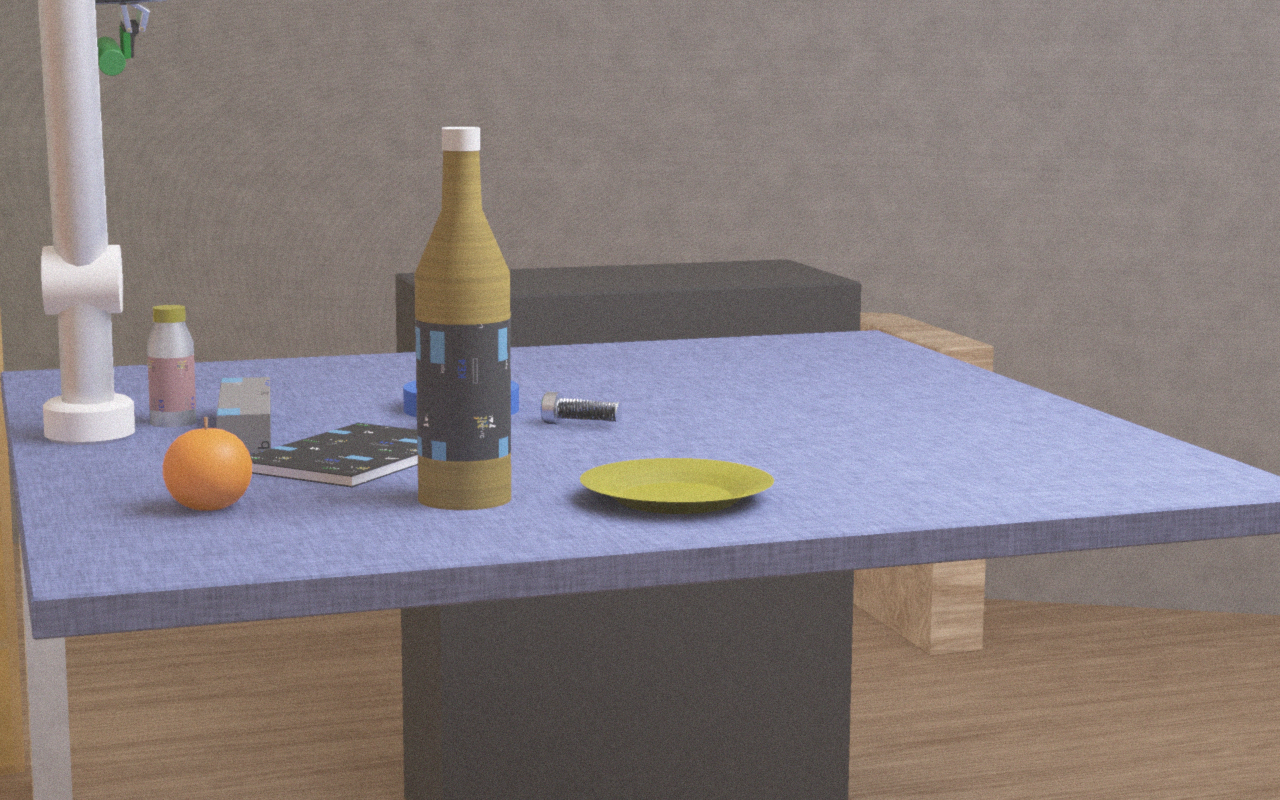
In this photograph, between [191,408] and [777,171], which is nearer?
[191,408]

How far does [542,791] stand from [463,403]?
69.30 inches

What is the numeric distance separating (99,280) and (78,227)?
5.1 centimetres

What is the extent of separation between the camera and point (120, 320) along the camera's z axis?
503.3 centimetres

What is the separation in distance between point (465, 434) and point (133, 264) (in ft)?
11.582

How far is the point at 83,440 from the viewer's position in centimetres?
189.7

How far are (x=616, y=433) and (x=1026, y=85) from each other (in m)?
2.805

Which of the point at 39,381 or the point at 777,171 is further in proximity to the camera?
the point at 777,171

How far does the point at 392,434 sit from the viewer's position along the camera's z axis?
6.253ft

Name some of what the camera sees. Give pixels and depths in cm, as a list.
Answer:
- cylinder (110,56): 237.1 cm
- book (341,455): 181.8 cm

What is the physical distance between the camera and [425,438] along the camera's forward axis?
167.0cm

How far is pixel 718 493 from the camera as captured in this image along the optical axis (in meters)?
1.712

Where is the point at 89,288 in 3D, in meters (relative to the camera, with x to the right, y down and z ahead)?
(-0.496, -0.101, 1.883)

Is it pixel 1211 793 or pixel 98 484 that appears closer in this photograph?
pixel 98 484

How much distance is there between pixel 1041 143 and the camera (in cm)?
455.4

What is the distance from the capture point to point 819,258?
469.1 centimetres

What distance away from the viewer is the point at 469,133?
5.367ft

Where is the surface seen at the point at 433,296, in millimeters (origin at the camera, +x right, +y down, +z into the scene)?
(-162, -81, 1641)
